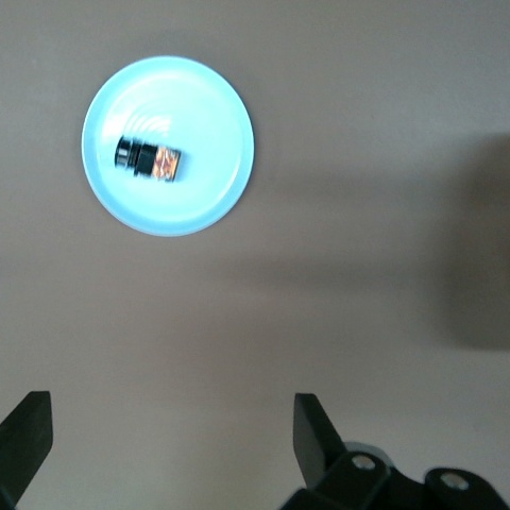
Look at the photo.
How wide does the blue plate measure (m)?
0.185 m.
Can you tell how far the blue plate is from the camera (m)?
0.455 m.
